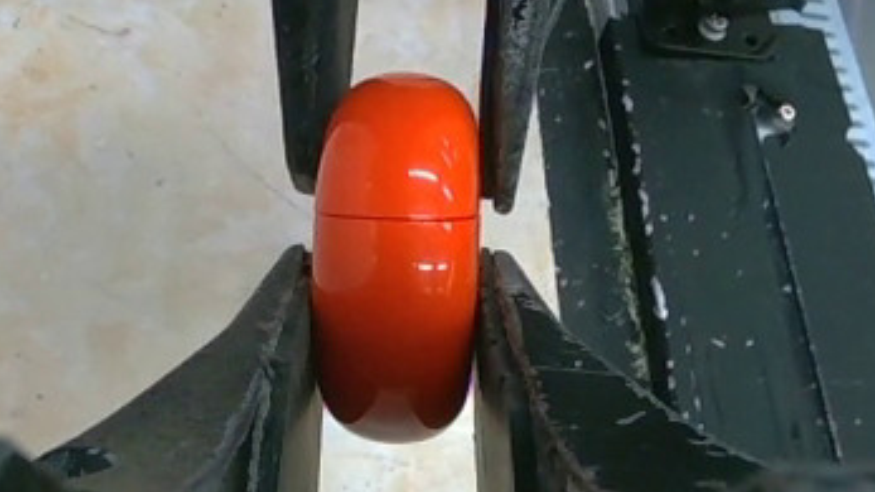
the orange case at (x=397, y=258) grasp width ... 2 cm
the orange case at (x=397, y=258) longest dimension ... 5 cm
